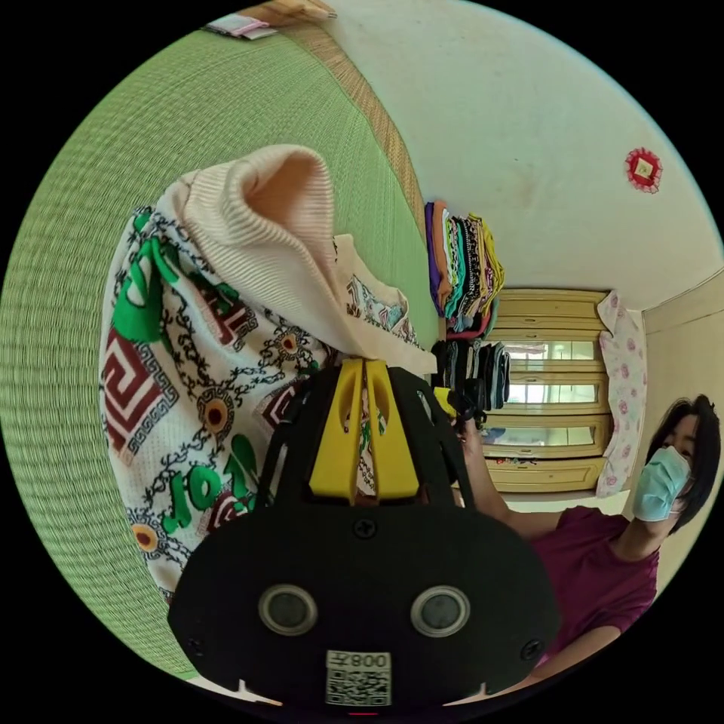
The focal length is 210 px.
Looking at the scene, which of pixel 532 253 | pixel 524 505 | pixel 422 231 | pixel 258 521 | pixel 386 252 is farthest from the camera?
pixel 524 505

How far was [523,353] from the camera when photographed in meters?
2.015

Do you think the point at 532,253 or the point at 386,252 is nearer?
the point at 386,252

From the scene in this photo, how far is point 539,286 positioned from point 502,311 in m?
0.595

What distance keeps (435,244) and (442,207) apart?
0.949 ft

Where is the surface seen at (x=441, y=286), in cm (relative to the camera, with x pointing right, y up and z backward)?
(41.3, 44.4, -107.0)

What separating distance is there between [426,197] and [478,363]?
4.583ft

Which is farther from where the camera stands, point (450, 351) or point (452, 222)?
point (450, 351)

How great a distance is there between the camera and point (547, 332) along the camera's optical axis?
1860 millimetres

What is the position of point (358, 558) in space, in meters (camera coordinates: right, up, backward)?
(-0.002, -0.048, -0.040)

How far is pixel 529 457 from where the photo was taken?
75.42 inches

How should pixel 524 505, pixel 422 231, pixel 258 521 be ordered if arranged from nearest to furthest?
1. pixel 258 521
2. pixel 422 231
3. pixel 524 505

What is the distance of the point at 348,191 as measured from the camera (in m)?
0.307

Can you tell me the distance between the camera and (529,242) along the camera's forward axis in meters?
1.229

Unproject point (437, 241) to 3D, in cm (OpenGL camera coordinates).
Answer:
(40.3, 71.8, -104.3)

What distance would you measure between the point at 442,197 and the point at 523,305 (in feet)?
5.488

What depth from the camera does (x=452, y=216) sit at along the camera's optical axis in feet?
3.460

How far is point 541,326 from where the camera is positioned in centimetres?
188.8

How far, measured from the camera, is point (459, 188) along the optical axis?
91.4 centimetres

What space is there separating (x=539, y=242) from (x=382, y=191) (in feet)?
5.369

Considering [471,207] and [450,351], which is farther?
[450,351]

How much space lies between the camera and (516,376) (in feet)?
6.727

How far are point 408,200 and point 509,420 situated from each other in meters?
2.383
